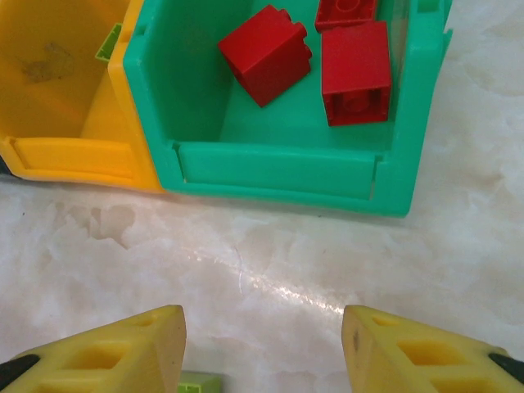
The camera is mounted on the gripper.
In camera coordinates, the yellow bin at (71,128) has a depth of 237 mm.
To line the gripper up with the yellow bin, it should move 141 mm left and 17 mm up.
